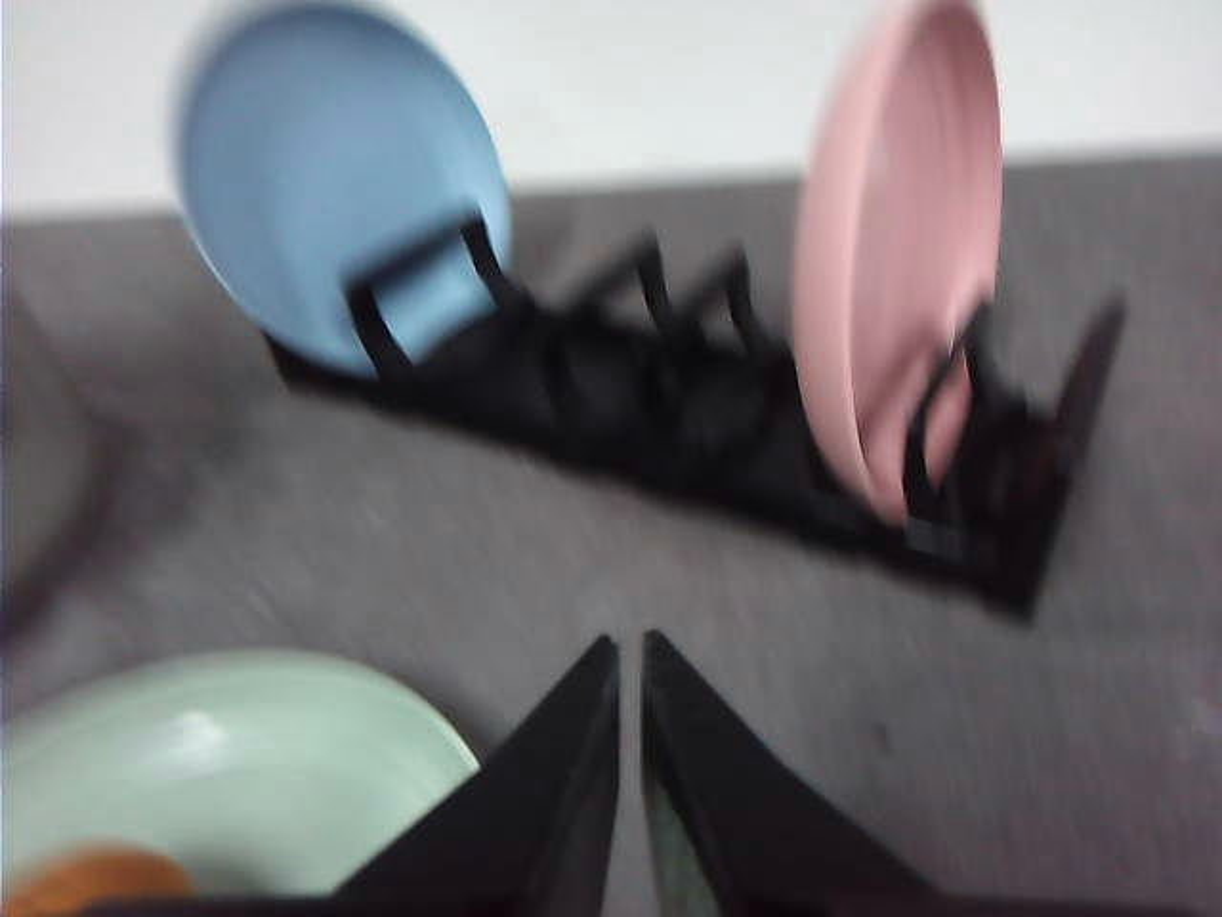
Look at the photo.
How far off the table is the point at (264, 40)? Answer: It's 16.6 cm up.
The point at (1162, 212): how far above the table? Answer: It's 0.0 cm up.
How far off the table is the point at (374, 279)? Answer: Its height is 6.5 cm.
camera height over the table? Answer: The camera is at 25.4 cm.
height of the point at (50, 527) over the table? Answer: It's 3.5 cm up.
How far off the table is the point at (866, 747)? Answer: Its height is 0.0 cm.
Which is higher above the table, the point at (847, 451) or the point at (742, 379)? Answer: The point at (847, 451) is higher.
